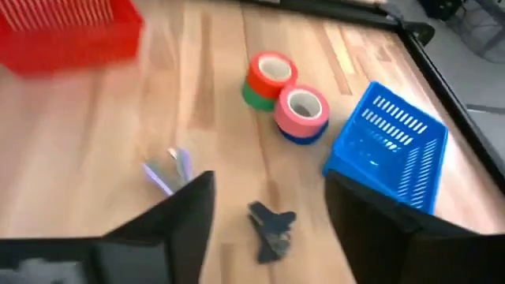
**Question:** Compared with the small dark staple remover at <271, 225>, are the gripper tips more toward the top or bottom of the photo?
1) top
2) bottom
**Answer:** 1) top

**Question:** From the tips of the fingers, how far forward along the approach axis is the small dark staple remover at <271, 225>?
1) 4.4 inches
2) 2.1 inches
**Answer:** 1) 4.4 inches

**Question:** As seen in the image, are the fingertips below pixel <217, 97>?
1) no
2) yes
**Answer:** 2) yes

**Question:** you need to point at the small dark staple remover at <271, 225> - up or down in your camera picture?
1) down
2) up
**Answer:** 1) down

